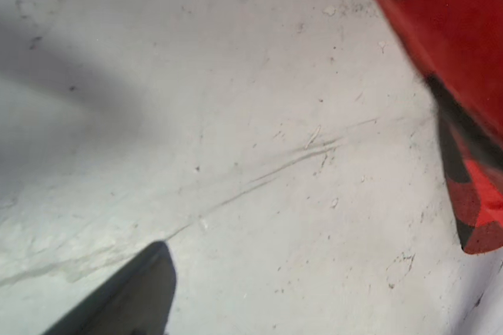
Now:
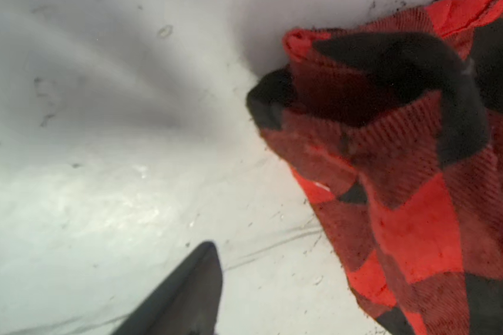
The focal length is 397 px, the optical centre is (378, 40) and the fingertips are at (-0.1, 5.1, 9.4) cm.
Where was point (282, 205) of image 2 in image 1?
[281, 125]
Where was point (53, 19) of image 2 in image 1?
out of view
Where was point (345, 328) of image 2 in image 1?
[372, 253]
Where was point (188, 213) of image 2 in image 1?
[191, 136]
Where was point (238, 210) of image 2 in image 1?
[240, 131]
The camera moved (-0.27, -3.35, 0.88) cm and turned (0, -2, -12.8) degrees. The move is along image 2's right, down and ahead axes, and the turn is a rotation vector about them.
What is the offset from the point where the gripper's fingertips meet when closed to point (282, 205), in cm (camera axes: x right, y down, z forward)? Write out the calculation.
Match in image 1: (281, 125)
Lens distortion: small
Without the rotation = (281, 125) rotated by (0, 2, 12.8) degrees = (279, 102)
Disparity in y = 102 - 205 = -103 px
Pixels from centre = 102 - 40 = 62 px
Depth = (focal length * move down - pixels from centre * move ahead) / disparity = (397 * (-3.35) - 62 * 0.88) / (-103) = (-1329.95 - 54.56) / (-103) = -1384.51 / (-103) = 13.4 cm
Right of the camera ~ -3.2 cm
Down from the camera ~ 5.2 cm
Offset = (right, down, depth) - fingertips = (-3.2, 5.2, 13.4) - (-0.1, 5.1, 9.4) = (-3.1, 0.1, 4.0) cm
If I closed now, would that point be between the fingertips? no
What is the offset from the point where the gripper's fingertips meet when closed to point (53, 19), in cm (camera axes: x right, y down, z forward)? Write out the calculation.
Match in image 1: out of view, so can't triangulate
Depth ~ 8.1 cm
Right of the camera = (x - centre x) * depth / focal length = (53 - 378) * 8.1 / 397 = -6.6 cm
Down from the camera = (y - centre y) * depth / focal length = (19 - 40) * 8.1 / 397 = -0.4 cm
Offset = (right, down, depth) - fingertips = (-6.6, -0.4, 8.1) - (-0.1, 5.1, 9.4) = (-6.5, -5.5, -1.3) cm
If I closed now, would that point be between the fingertips? no
